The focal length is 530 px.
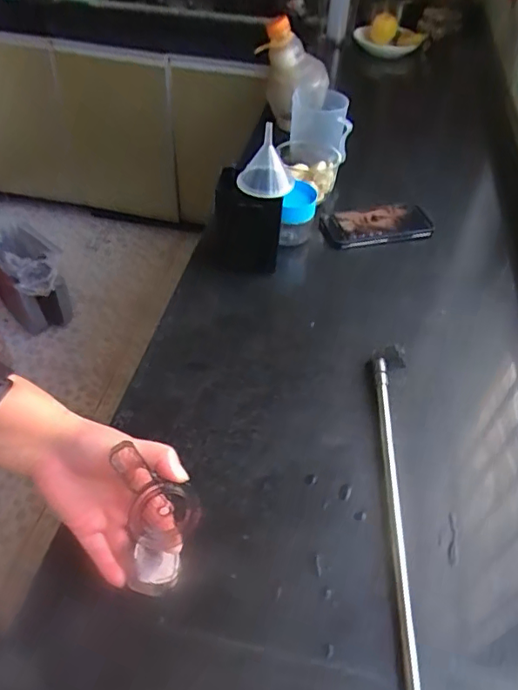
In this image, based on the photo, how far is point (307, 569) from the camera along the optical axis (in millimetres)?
479

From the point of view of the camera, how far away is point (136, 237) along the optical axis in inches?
93.13

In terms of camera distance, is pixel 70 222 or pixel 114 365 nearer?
pixel 114 365

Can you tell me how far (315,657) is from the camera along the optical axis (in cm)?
42.9

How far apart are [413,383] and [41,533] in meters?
1.236

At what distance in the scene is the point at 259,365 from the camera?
65.0cm

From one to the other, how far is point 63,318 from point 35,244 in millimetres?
300

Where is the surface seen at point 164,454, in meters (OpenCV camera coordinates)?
(-0.074, 0.085, 0.413)

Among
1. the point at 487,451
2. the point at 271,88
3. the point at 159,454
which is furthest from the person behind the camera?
the point at 271,88

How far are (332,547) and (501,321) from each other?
1.204 ft

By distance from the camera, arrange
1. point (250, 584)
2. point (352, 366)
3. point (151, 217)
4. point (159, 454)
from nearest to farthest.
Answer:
point (159, 454) < point (250, 584) < point (352, 366) < point (151, 217)

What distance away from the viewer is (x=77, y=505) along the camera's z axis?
1.411ft

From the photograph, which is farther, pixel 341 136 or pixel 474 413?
pixel 341 136

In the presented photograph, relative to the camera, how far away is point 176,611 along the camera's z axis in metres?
0.449

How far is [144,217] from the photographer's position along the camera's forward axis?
7.826 feet

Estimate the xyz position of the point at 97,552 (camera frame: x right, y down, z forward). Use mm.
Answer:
(-132, 168, 433)

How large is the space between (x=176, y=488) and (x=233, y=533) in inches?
4.30

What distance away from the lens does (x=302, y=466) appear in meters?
0.538

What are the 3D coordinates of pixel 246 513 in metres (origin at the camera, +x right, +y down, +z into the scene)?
(-0.012, 0.162, 0.510)

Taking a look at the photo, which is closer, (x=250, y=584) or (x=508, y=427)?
(x=250, y=584)

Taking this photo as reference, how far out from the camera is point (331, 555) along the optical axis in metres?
0.487

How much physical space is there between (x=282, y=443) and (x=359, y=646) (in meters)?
0.197

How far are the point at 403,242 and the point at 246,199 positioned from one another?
27.3cm
